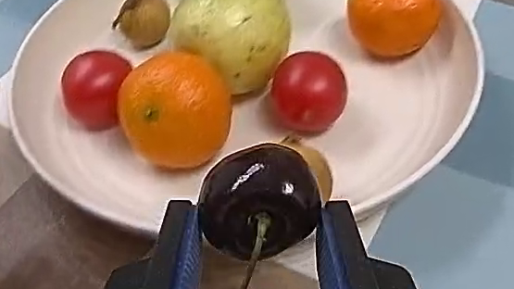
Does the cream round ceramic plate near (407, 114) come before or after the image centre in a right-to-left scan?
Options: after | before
before
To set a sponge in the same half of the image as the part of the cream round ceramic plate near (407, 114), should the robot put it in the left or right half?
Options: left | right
right
